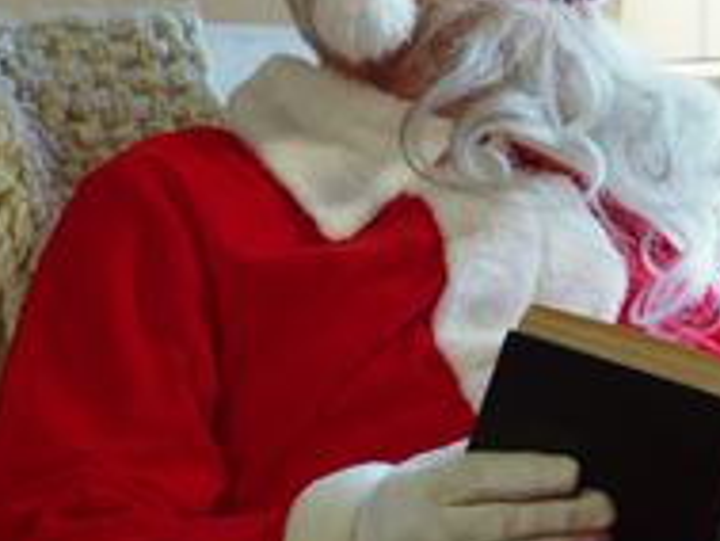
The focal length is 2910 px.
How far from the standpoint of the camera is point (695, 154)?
1.83 metres

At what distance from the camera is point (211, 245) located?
173cm

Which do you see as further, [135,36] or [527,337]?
[135,36]

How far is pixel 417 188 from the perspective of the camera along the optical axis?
5.86 ft

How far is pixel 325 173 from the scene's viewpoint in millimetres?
1787

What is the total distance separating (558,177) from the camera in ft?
5.88

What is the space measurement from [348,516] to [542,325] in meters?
0.20

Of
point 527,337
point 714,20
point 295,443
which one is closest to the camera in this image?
point 527,337

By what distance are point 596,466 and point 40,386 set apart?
15.9 inches

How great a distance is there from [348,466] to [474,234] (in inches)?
6.7

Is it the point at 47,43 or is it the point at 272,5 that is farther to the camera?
the point at 272,5

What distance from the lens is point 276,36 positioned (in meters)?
2.17

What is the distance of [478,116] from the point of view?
5.82ft

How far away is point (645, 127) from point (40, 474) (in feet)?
1.49

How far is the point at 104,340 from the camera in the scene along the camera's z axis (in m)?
1.67

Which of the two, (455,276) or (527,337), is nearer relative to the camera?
(527,337)

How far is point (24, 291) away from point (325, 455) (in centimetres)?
22

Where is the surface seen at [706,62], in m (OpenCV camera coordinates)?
(0.30, -0.18, 2.50)

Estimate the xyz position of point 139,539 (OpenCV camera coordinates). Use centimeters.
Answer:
(-12, 14, 155)

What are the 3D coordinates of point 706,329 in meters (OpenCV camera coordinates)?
(0.22, 0.04, 1.82)

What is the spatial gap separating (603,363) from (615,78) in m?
0.52

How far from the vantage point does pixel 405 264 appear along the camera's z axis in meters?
1.75

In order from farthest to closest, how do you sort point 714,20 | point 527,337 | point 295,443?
point 714,20
point 295,443
point 527,337
